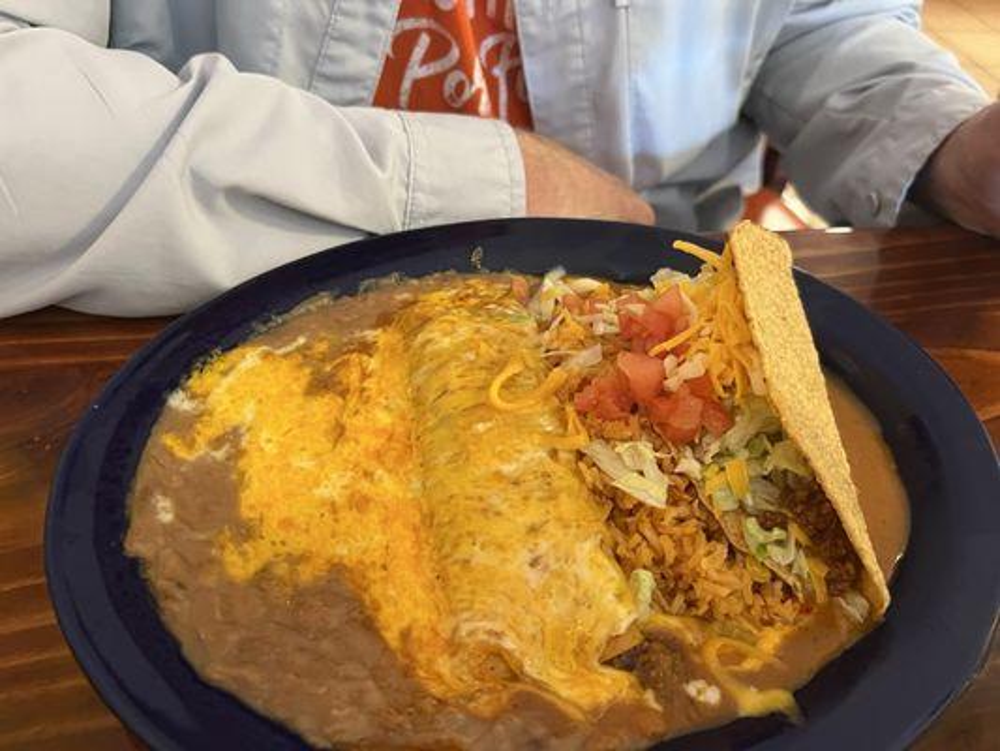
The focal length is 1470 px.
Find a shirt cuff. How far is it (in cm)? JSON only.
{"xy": [907, 153], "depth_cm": 68.7}
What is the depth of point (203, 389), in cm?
51.6
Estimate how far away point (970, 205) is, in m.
0.652
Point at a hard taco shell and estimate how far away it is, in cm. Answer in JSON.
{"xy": [800, 383], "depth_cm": 48.2}
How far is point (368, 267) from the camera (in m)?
0.568
